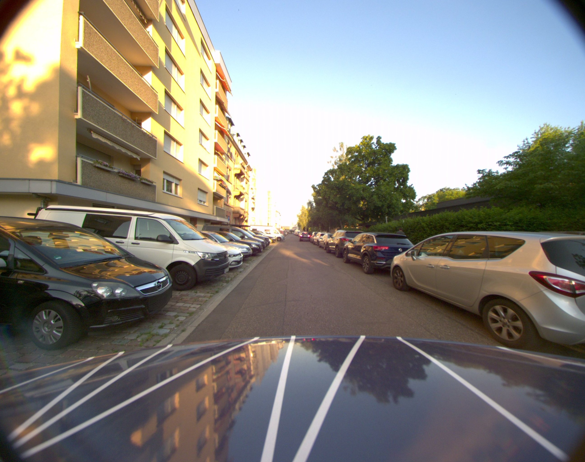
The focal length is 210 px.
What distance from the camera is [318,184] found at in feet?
88.7

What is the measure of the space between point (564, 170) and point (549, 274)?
433 inches

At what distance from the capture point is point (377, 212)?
22.6 metres

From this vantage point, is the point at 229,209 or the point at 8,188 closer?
the point at 8,188

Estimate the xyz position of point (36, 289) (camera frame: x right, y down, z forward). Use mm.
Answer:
(-3164, 698, 2531)

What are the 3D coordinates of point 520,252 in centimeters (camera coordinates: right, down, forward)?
(315, 27, 285)

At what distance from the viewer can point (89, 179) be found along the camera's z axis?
8338 millimetres

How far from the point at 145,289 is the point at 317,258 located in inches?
395

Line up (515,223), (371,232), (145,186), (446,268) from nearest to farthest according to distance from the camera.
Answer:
1. (446,268)
2. (515,223)
3. (145,186)
4. (371,232)

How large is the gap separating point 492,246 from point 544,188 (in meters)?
8.65

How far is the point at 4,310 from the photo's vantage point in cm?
245

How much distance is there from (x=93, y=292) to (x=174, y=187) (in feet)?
49.1

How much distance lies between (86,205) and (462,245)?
1295cm

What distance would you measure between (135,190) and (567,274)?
14.5 metres

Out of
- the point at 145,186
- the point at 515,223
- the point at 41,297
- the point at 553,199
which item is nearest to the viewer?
the point at 41,297

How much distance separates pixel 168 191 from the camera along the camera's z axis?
14996mm

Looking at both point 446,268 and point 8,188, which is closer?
point 446,268

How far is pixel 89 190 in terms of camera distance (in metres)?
8.38

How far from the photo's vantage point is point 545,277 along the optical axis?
238 centimetres

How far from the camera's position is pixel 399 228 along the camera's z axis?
49.6ft

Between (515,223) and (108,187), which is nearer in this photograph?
(515,223)

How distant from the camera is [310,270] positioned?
877 cm

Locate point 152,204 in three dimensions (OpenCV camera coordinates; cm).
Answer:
(-804, -162, 1166)
